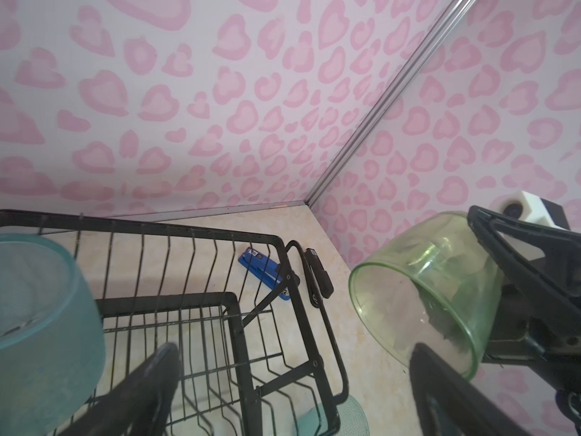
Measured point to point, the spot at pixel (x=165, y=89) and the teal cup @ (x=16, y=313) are 0.370 metres apart.
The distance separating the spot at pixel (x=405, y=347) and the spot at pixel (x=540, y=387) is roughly 0.677 metres.
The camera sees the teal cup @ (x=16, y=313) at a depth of 0.110 metres.
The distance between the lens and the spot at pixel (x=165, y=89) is 0.389 metres.
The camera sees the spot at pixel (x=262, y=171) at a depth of 0.664 metres.
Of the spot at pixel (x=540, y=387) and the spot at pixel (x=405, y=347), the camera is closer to the spot at pixel (x=405, y=347).
